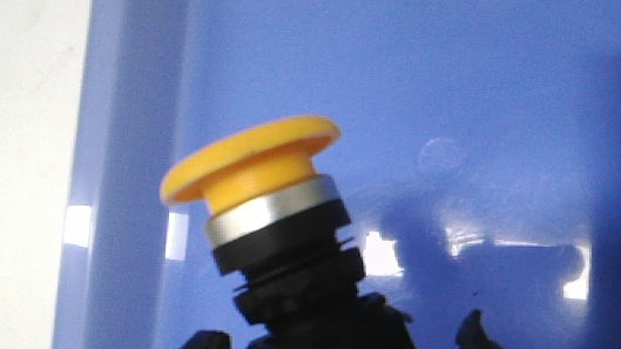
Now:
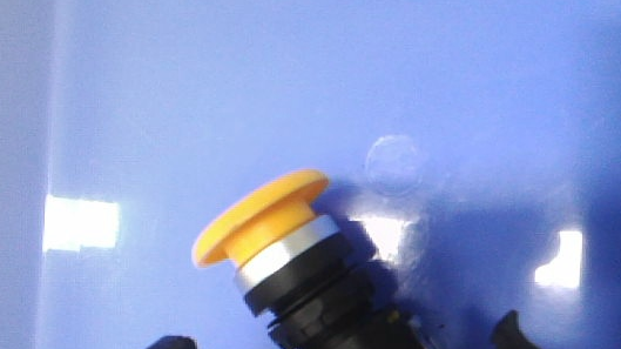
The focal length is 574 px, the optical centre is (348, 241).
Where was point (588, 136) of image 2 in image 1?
[590, 143]
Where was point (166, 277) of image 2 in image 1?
hidden
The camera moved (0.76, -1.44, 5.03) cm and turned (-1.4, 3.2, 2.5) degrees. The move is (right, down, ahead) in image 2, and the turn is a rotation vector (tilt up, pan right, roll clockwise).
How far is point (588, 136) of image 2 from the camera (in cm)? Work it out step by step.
Same point in image 1: (590, 143)
Lens distortion: small
Corrected for the turn = (590, 143) rotated by (1.4, -3.2, -2.5) degrees = (549, 121)
Disparity in x = 549 - 588 = -39 px
Pixels from centre = 549 - 348 = 201 px
Depth = (focal length * move right - pixels from centre * move ahead) / disparity = (574 * 0.76 - 201 * 5.03) / (-39) = (436.24 - 1011.03) / (-39) = -574.79 / (-39) = 14.7 cm
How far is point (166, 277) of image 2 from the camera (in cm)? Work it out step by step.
Same point in image 1: hidden, so can't triangulate
Estimated depth ~ 17.5 cm
